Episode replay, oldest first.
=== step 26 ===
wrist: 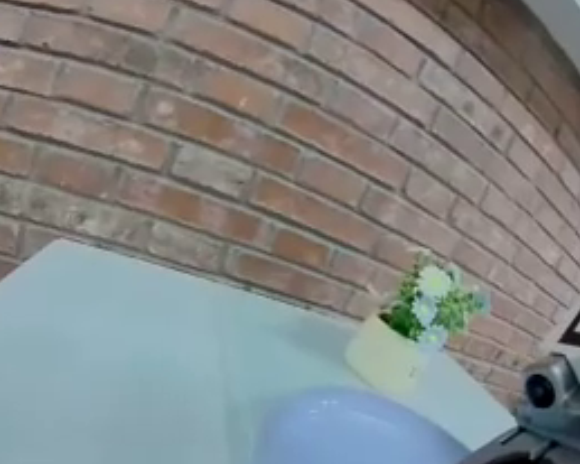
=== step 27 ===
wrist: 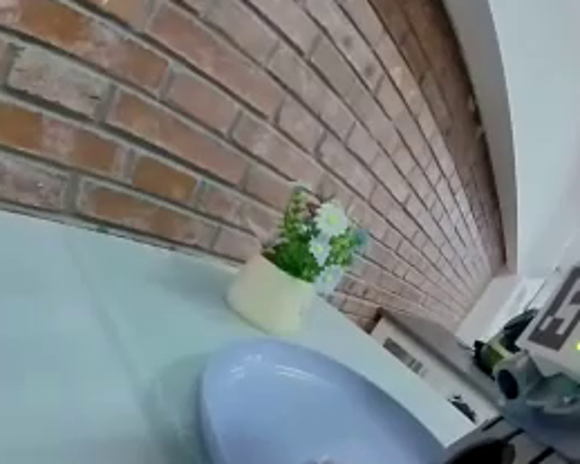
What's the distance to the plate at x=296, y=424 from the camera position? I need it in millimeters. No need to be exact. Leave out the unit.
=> 232
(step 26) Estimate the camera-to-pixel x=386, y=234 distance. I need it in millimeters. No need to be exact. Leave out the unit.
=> 596
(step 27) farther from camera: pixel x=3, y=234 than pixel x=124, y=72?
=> No.
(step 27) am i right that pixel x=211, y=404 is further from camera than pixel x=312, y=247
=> No.
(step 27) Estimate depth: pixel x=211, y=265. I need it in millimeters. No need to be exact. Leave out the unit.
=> 540
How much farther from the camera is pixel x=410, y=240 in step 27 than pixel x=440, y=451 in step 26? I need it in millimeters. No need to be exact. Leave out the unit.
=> 853
